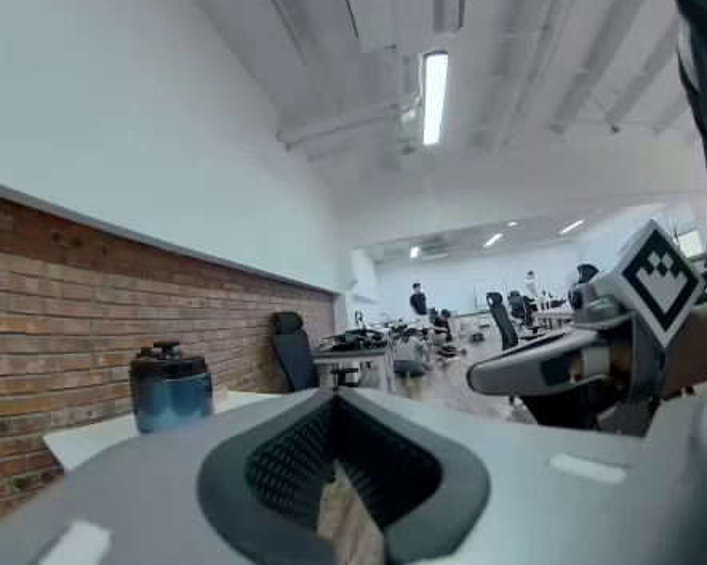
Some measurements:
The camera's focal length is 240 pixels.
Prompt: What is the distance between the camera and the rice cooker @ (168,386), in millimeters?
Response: 529 millimeters

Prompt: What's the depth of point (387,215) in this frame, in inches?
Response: 139.9 inches

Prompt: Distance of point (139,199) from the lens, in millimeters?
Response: 670 millimeters

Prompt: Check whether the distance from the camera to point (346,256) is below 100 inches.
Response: no

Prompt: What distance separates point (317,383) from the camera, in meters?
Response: 1.862 meters

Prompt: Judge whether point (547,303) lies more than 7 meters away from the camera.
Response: no

